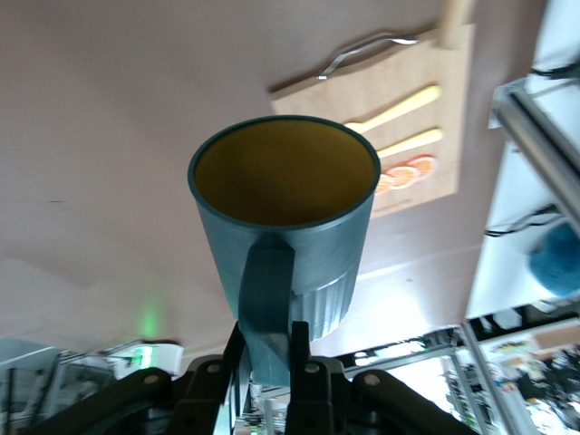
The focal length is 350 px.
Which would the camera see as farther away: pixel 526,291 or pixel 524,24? pixel 526,291
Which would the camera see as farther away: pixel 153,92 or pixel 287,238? pixel 153,92
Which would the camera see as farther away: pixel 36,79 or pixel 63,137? pixel 63,137
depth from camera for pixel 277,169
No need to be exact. 18 centimetres
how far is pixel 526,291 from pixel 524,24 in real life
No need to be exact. 116 centimetres
